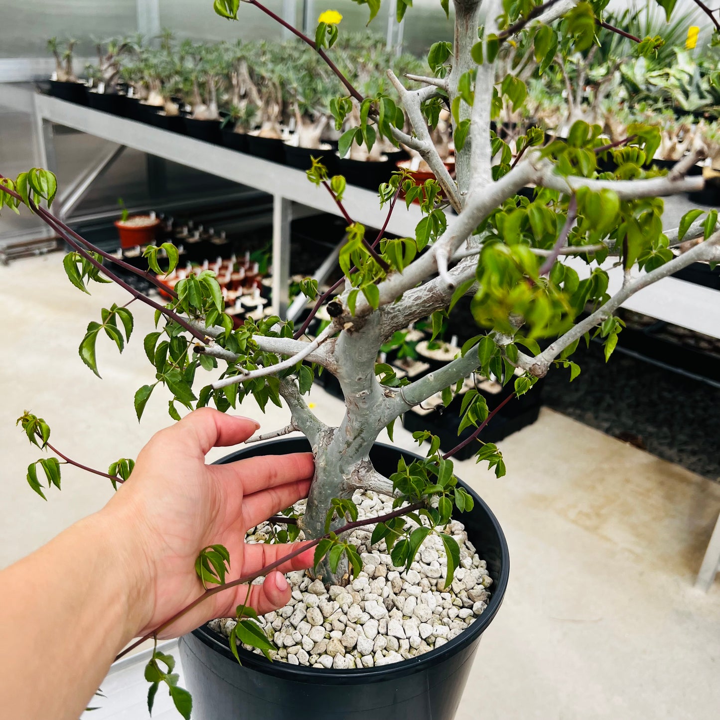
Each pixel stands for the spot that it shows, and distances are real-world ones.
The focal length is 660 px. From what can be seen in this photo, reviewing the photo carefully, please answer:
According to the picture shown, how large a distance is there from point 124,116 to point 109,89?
0.32 metres

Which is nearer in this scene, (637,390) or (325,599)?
(325,599)

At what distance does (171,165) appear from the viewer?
3.94 meters

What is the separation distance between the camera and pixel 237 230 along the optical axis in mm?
4156

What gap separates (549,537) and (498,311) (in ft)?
5.05

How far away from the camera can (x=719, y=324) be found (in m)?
1.54

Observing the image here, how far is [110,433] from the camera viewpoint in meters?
2.06

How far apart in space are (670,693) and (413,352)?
52.3 inches

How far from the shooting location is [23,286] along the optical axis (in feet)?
9.83

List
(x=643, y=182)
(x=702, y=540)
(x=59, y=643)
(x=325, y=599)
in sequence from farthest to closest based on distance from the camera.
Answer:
(x=702, y=540) → (x=325, y=599) → (x=59, y=643) → (x=643, y=182)

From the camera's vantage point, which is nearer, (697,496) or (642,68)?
(697,496)

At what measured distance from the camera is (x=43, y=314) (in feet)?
9.04

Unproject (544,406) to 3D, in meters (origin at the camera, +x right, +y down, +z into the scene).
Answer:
(0.69, 0.17, 2.44)

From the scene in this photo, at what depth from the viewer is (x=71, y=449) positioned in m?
1.96

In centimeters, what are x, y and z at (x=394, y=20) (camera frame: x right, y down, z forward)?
(23, -231, 448)

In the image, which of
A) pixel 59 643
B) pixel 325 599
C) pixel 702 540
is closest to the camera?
pixel 59 643

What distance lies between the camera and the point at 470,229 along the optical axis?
21.0 inches

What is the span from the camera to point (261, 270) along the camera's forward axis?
10.2 ft

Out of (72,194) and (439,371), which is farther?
(72,194)

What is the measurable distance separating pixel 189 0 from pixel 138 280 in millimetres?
1656

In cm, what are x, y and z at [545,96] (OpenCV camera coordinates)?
(75, -107, 267)

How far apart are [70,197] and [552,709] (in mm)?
3349

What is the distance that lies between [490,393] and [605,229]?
5.94 ft
